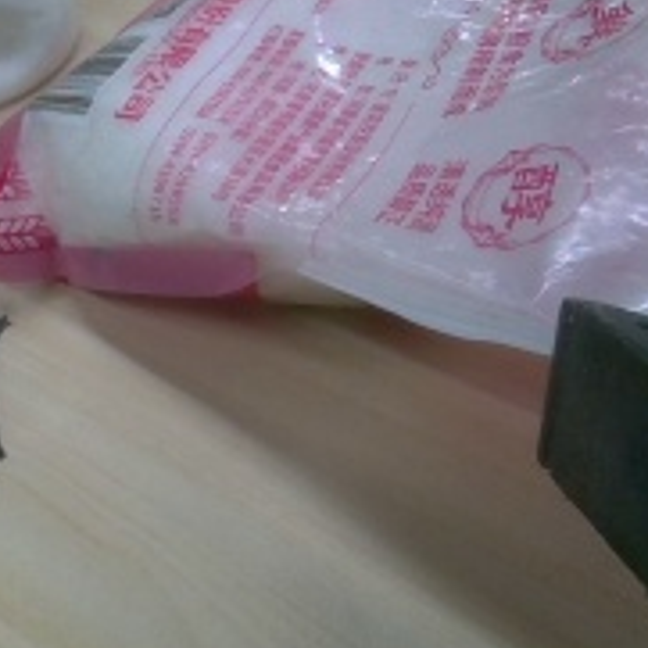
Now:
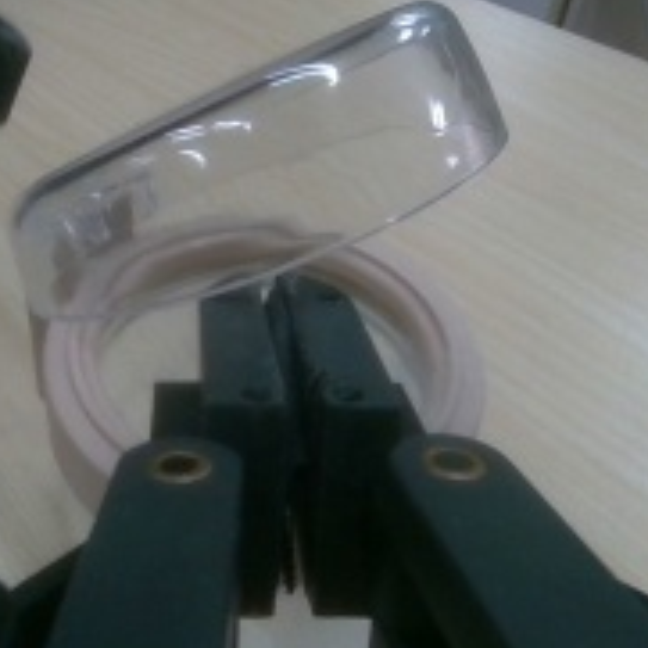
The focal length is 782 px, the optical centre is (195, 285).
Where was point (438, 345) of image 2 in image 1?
out of view
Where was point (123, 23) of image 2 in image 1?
out of view
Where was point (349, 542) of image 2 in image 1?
on the gripper
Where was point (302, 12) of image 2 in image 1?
out of view
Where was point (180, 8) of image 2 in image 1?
out of view
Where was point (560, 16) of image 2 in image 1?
out of view
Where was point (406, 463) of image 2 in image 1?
on the gripper
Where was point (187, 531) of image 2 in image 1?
on the gripper
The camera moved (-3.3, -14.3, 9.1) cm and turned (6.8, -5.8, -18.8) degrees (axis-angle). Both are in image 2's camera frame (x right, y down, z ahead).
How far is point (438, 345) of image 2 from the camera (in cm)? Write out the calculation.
Same point in image 1: out of view, so can't triangulate
Estimated depth ≈ 14.0 cm
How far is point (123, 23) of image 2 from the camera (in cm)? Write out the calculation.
Same point in image 1: out of view, so can't triangulate
Estimated depth ≈ 46.9 cm
